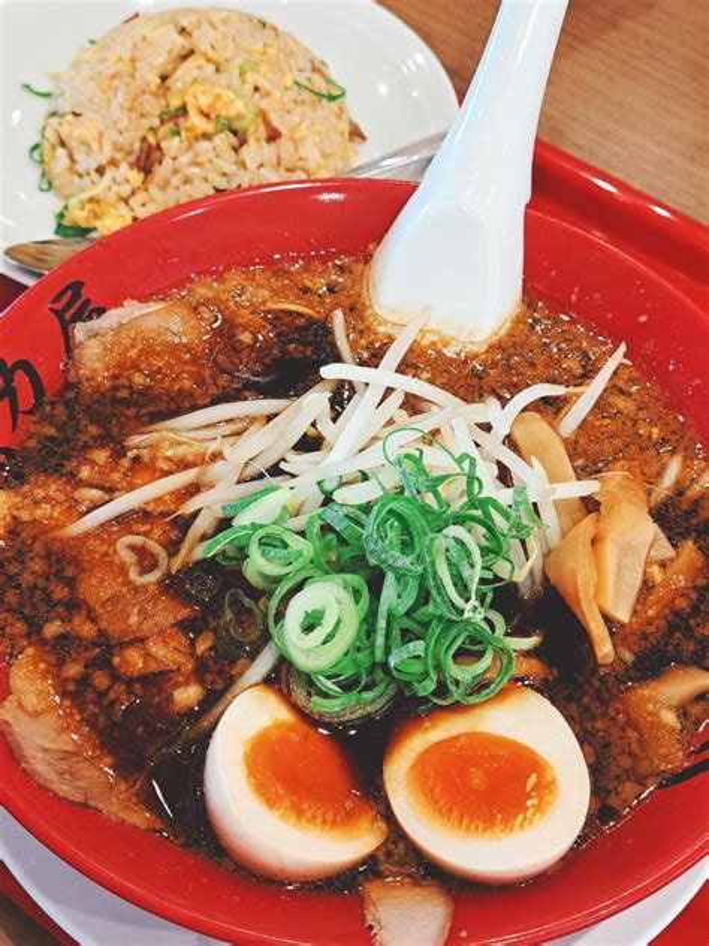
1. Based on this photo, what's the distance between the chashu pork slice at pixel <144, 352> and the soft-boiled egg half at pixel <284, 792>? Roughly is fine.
14 centimeters
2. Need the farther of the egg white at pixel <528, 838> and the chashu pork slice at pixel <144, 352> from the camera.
the chashu pork slice
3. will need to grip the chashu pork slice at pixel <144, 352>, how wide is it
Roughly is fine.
4 centimeters
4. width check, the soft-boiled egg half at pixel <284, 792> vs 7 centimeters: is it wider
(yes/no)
no
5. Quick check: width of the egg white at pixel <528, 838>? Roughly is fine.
5 centimeters
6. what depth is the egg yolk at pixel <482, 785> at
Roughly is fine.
34 centimeters
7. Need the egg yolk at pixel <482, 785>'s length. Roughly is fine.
4 centimeters
